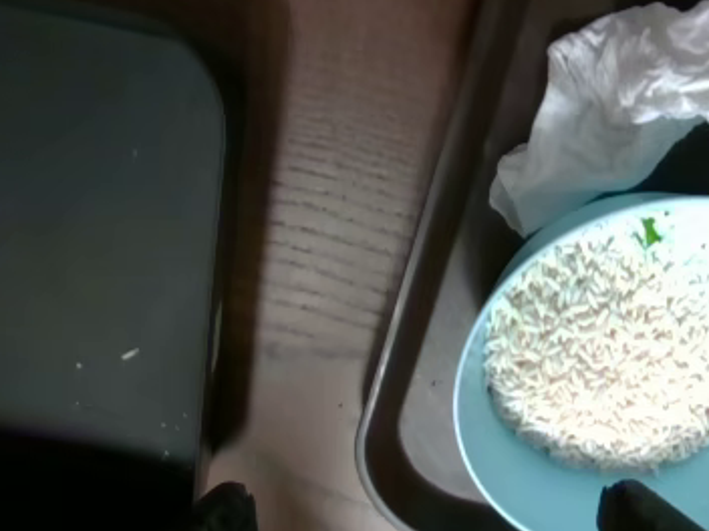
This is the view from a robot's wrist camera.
**Question:** How far into the scene is point (79, 350), counting from the camera?
**Answer:** Roughly 25 cm

**Question:** Find the distance between point (83, 405) and the camera.
**Answer:** Roughly 26 cm

**Question:** Let me know the depth of point (154, 415).
**Answer:** Roughly 25 cm

**Question:** What distance separates point (258, 208) from the camera?
**Answer:** Roughly 22 cm

